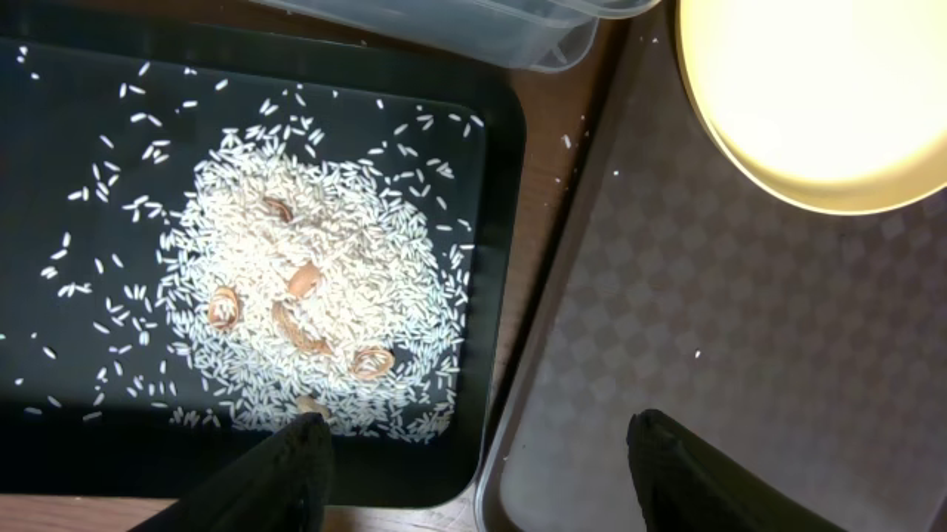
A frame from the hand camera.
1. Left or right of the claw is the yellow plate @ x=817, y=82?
right
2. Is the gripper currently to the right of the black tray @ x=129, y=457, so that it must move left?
yes
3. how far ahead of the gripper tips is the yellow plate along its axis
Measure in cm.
around 17.7 centimeters
